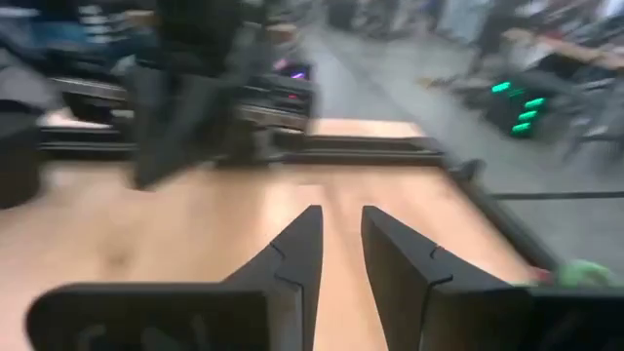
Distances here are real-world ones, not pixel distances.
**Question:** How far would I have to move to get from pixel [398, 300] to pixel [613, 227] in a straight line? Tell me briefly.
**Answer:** Around 2.698 m, point to point.

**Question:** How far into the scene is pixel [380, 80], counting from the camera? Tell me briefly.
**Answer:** Roughly 3.992 m from the viewpoint.

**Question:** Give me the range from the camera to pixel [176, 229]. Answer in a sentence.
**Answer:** I'd estimate 0.381 m.

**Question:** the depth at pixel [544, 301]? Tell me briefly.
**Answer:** Estimated at 0.035 m.

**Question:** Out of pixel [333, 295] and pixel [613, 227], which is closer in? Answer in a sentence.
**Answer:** Pixel [333, 295] is closer to the camera.

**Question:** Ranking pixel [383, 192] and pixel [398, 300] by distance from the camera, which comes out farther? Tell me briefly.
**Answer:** Looks like pixel [383, 192].

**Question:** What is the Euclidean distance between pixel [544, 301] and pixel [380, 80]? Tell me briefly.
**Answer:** Estimated: 4.225 m.

